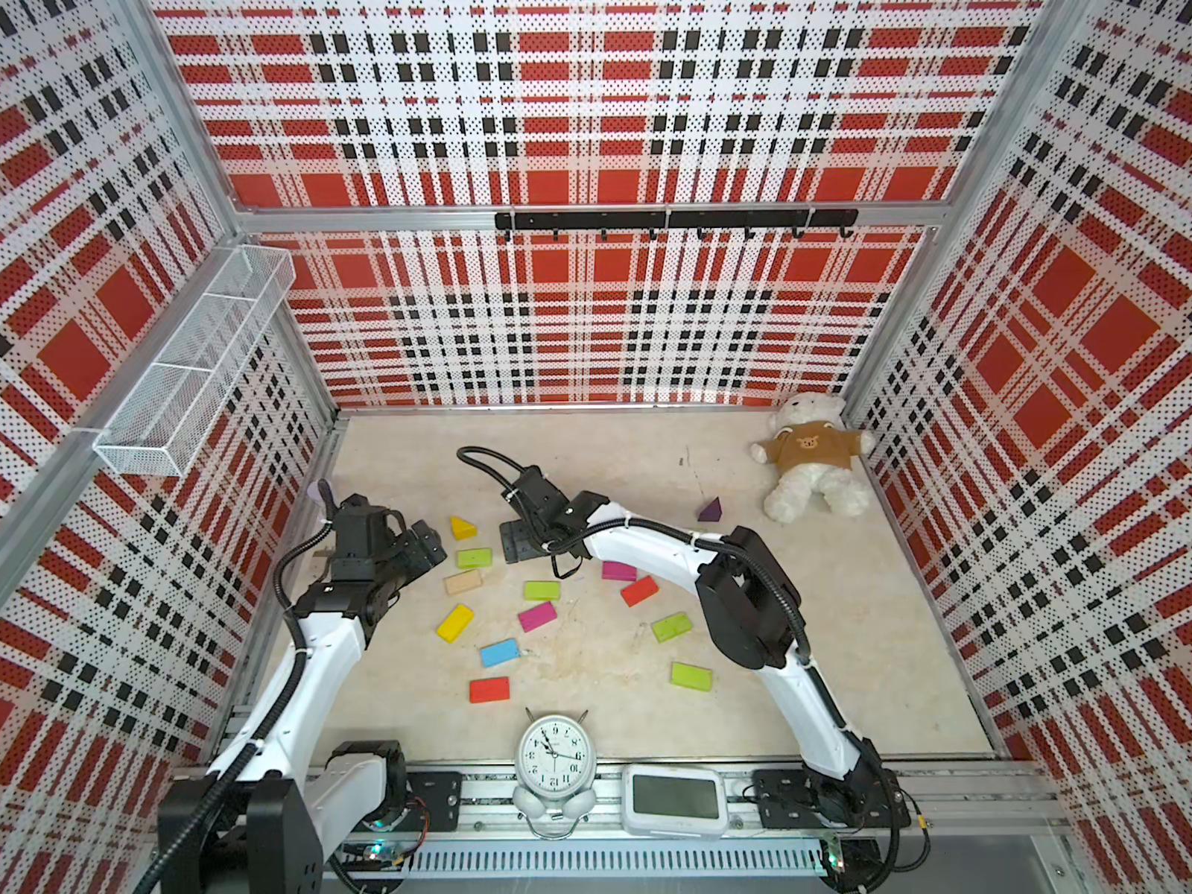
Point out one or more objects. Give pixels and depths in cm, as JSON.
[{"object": "yellow triangle block", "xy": [461, 530], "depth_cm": 102.4}, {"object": "blue rectangular block", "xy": [505, 650], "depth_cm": 88.4}, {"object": "magenta rectangular block", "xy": [532, 619], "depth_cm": 91.9}, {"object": "red block", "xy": [488, 690], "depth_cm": 84.8}, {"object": "purple triangle block", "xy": [712, 513], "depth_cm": 103.4}, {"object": "yellow rectangular block", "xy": [460, 617], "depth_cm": 91.6}]
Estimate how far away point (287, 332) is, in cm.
107.1
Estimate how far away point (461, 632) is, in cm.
90.3
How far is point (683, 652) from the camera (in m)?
0.888
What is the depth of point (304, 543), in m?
0.628
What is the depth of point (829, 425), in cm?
108.7
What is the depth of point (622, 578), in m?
0.968
